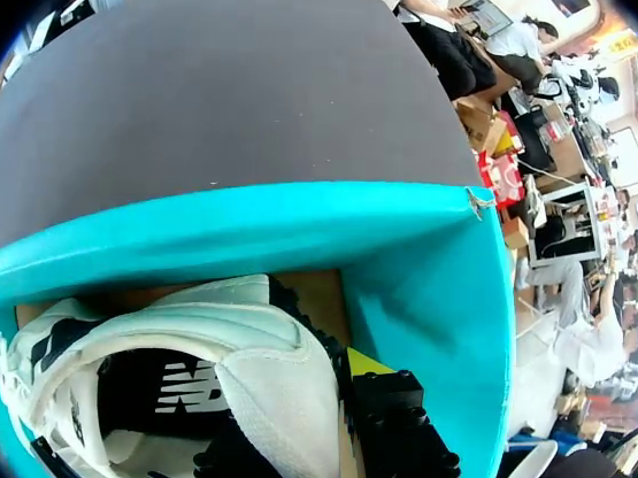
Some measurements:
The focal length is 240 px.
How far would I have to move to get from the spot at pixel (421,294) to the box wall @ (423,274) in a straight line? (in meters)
0.010 meters

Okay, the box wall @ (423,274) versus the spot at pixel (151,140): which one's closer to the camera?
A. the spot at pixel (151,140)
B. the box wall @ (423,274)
B

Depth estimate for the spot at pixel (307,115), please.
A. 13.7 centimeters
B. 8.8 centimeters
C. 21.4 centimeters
C

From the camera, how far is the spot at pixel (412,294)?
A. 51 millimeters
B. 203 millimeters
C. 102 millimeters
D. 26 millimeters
C

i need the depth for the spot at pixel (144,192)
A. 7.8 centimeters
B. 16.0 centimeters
B

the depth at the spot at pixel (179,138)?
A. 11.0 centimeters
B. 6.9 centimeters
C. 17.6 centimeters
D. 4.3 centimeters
C

